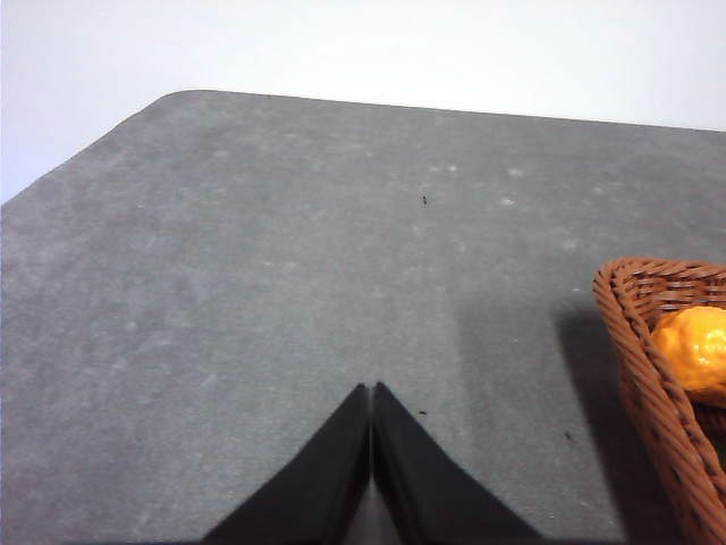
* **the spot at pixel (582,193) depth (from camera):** 52.0 centimetres
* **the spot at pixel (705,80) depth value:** 68.5 centimetres
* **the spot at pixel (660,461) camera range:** 23.1 centimetres
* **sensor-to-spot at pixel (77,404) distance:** 26.3 centimetres
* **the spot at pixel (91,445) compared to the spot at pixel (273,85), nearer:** the spot at pixel (91,445)
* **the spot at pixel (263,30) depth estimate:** 67.7 centimetres
